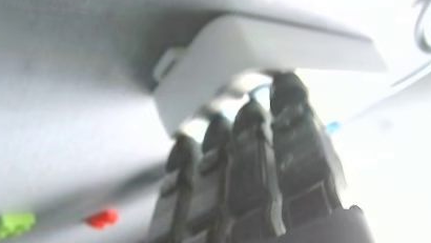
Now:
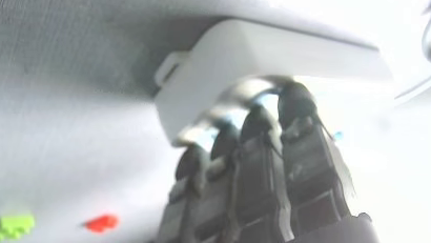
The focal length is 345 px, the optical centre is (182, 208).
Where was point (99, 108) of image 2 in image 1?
[99, 104]
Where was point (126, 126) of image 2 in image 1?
[125, 122]
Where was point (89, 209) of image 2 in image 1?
[90, 206]
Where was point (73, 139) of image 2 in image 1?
[73, 135]
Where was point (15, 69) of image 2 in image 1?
[17, 67]
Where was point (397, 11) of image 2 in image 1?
[390, 2]
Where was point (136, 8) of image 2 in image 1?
[134, 4]
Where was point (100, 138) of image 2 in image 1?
[100, 133]
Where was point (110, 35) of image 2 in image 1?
[110, 31]
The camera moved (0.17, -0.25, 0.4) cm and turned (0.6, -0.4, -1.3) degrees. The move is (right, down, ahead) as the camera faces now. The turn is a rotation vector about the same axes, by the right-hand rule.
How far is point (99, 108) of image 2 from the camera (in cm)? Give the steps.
Match in image 1: (99, 104)
Lens distortion: small
Without the rotation = (99, 104) rotated by (-0.6, 0.4, 1.3) degrees = (104, 106)
Shift in x = 104 - 99 = 5 px, too small to triangulate
Estimated depth ≈ 20.1 cm
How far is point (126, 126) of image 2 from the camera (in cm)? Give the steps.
Match in image 1: (125, 122)
Lens distortion: small
Without the rotation = (125, 122) rotated by (-0.6, 0.4, 1.3) degrees = (130, 125)
Shift in x = 130 - 126 = 4 px, too small to triangulate
Estimated depth ≈ 23.5 cm
